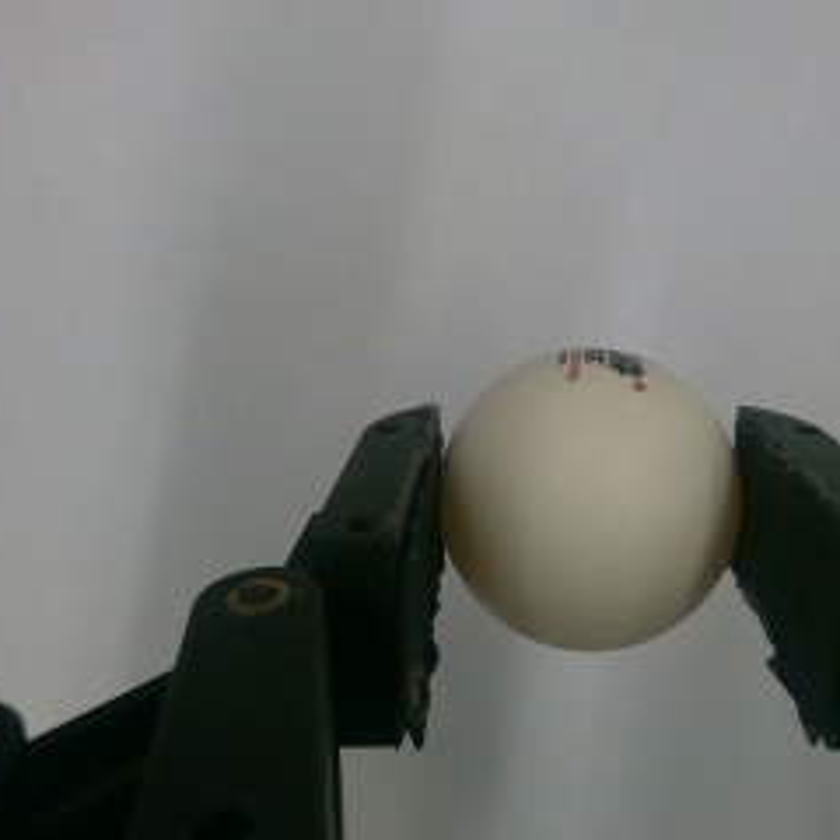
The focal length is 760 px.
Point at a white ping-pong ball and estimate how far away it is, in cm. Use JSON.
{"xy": [589, 470], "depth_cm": 7.6}
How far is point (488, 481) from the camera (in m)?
0.08
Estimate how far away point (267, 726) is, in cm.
5.2
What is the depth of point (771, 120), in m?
0.20
